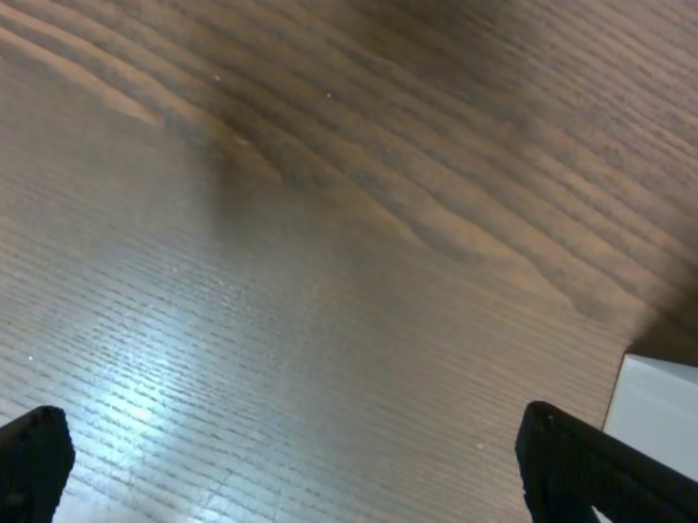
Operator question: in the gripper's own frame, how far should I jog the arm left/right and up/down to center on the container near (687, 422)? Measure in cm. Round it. right by 18 cm / down by 8 cm
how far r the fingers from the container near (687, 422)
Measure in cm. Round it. 21 cm
